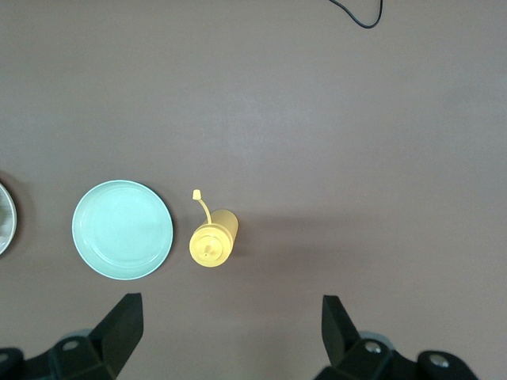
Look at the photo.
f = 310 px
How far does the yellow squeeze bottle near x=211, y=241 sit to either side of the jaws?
left by 5 cm
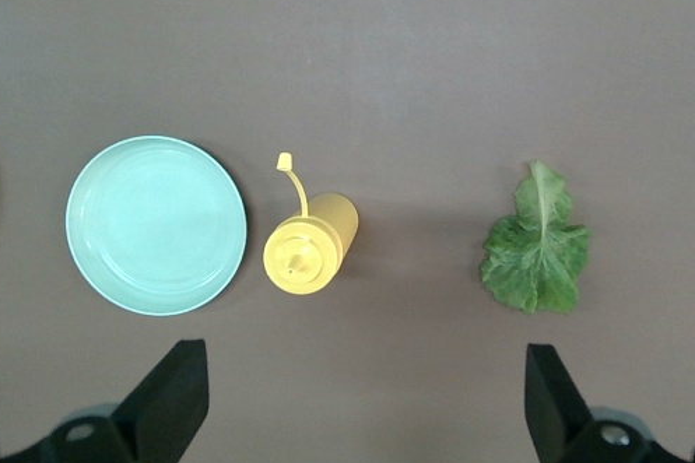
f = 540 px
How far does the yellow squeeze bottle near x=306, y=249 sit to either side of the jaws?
left by 7 cm
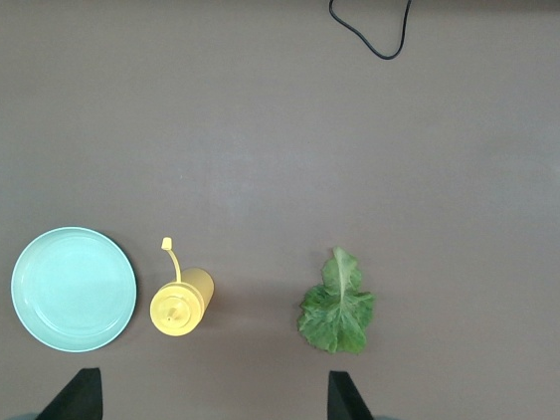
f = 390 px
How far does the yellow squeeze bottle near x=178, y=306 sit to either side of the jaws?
left by 6 cm
